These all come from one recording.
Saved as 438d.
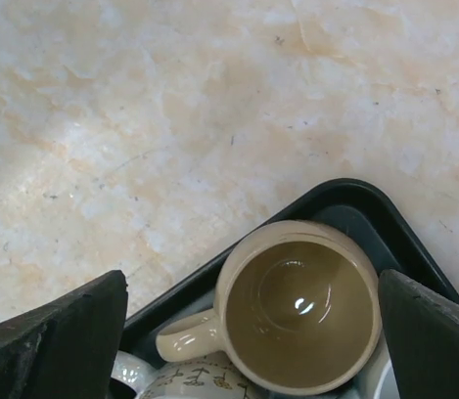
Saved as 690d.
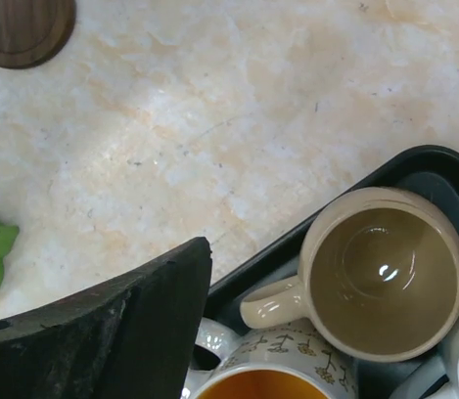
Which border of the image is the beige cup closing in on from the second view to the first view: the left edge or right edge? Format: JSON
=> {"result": "left edge"}
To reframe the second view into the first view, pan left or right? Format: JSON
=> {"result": "right"}
